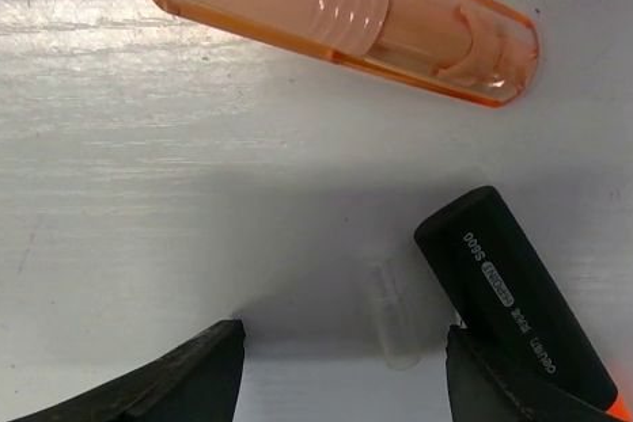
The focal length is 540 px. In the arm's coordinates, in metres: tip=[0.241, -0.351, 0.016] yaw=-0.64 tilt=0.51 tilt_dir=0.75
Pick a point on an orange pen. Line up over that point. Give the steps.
Orange pen: at (364, 10)
Spot straight below the gripper: (340, 331)
Offset right in the image ≈ 0.005 m
Offset up in the image ≈ 0.081 m
Image right, in the arm's axes = (cos(yaw), sin(yaw)) = (cos(-0.64), sin(-0.64)) = (0.802, -0.597)
Image up, in the arm's axes = (-sin(yaw), cos(yaw)) = (0.597, 0.802)
Move = offset right · image right + offset up · image up = 0.005 · (0.802, -0.597) + 0.081 · (0.597, 0.802) = (0.052, 0.062) m
Target = tip + move = (0.241, -0.351) + (0.052, 0.062) = (0.293, -0.289) m
Length of the move = √(0.052² + 0.062²) = 0.081 m
Lined up to begin with (within 0.02 m)? 0.081 ≥ 0.02, so no
